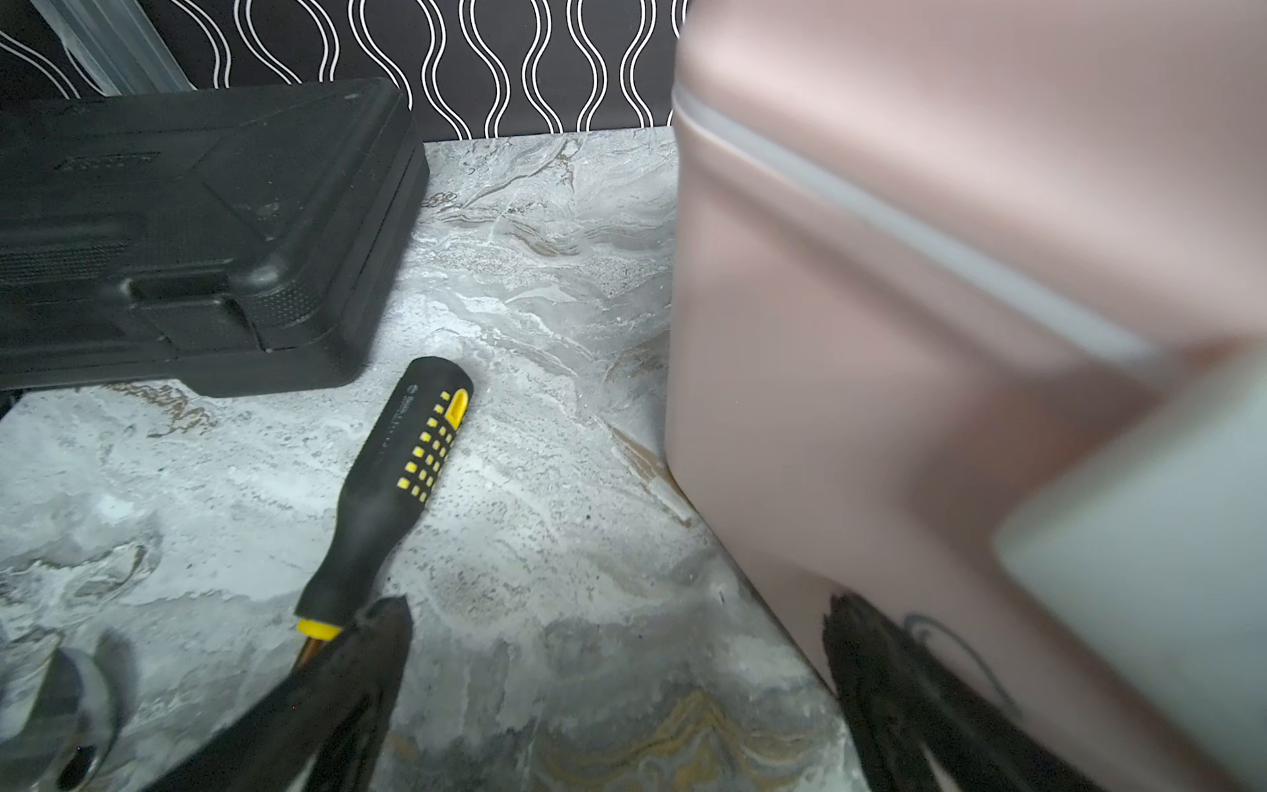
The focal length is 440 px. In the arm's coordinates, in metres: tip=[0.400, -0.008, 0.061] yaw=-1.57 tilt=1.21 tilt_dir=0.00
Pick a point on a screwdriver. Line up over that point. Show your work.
Screwdriver: at (404, 466)
Spot straight below the gripper: (626, 677)
Error right in the picture ≈ -0.076 m
Error up in the picture ≈ 0.055 m
Picture right, in the arm's axes = (cos(yaw), sin(yaw)) = (cos(-1.57), sin(-1.57)) = (0.001, -1.000)
Picture up, in the arm's axes = (-sin(yaw), cos(yaw)) = (1.000, 0.001)
Move = error right × picture right + error up × picture up = -0.076 × (0.001, -1.000) + 0.055 × (1.000, 0.001) = (0.055, 0.076) m
Target = tip + move = (0.400, -0.008) + (0.055, 0.076) = (0.455, 0.068) m
Length of the move = √(0.055² + 0.076²) = 0.094 m
Already lined up (within 0.02 m)? 0.094 ≥ 0.02, so no
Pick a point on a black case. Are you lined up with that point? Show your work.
Black case: at (192, 226)
Spot straight below the gripper: (626, 677)
Error right in the picture ≈ -0.170 m
Error up in the picture ≈ 0.131 m
Picture right, in the arm's axes = (cos(yaw), sin(yaw)) = (cos(-1.57), sin(-1.57)) = (0.001, -1.000)
Picture up, in the arm's axes = (-sin(yaw), cos(yaw)) = (1.000, 0.001)
Move = error right × picture right + error up × picture up = -0.170 × (0.001, -1.000) + 0.131 × (1.000, 0.001) = (0.131, 0.170) m
Target = tip + move = (0.400, -0.008) + (0.131, 0.170) = (0.531, 0.162) m
Length of the move = √(0.131² + 0.170²) = 0.215 m
Lined up (within 0.02 m)? 0.215 ≥ 0.02, so no
